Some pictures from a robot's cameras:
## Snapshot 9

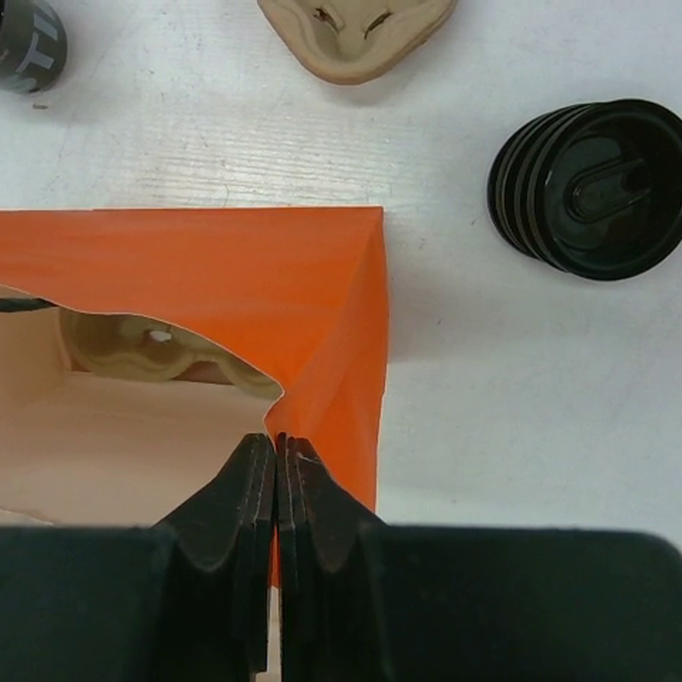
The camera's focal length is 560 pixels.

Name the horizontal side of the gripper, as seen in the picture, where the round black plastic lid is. right
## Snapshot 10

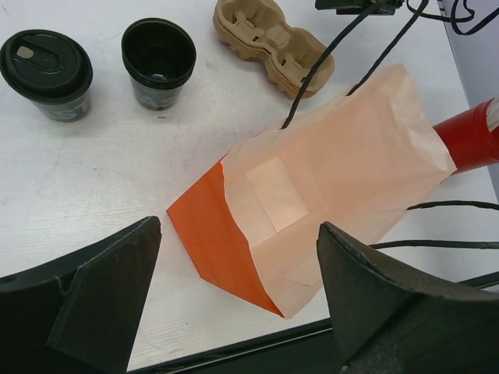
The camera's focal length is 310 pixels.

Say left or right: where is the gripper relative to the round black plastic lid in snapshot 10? right
